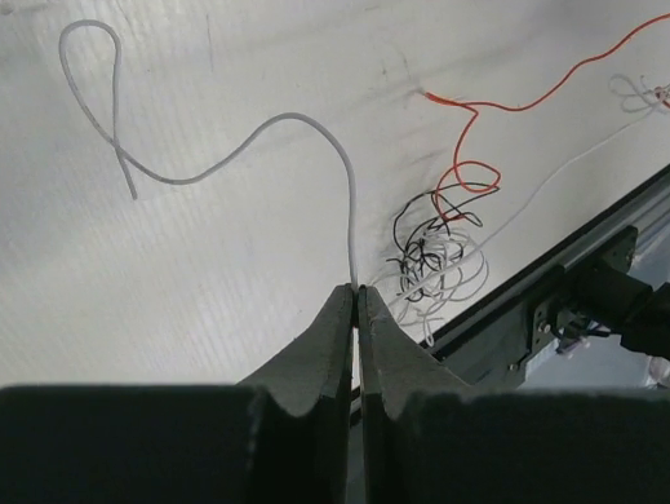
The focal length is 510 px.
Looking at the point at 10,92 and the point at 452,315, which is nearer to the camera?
the point at 10,92

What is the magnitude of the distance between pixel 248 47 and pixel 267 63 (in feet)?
0.043

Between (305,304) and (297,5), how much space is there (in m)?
0.178

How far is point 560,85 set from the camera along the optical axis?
1.304 feet

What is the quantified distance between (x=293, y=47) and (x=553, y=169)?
0.287 m

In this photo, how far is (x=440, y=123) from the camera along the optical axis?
337 mm

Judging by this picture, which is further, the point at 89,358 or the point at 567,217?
the point at 567,217

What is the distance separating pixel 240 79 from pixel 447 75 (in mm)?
144

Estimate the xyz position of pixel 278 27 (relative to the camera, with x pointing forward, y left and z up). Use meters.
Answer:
(0.246, 0.028, 0.110)

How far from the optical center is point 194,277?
27.7cm

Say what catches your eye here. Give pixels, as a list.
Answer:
- white wire (351,217)
- orange wire (522,109)

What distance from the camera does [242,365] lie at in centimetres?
32.3

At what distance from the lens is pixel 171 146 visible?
0.241 metres

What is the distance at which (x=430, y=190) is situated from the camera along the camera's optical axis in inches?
14.10

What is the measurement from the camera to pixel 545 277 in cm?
51.1

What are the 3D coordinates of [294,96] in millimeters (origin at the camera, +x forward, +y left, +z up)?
(267, 21, 82)

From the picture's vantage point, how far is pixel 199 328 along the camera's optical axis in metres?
0.293

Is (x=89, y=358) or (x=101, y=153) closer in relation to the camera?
(x=101, y=153)
